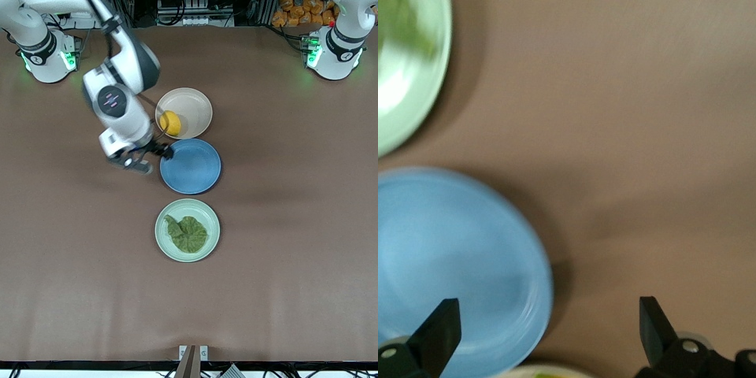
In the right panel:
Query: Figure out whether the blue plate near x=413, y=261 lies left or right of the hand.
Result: left
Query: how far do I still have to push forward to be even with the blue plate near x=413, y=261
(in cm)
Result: I'd say 11.4 centimeters.
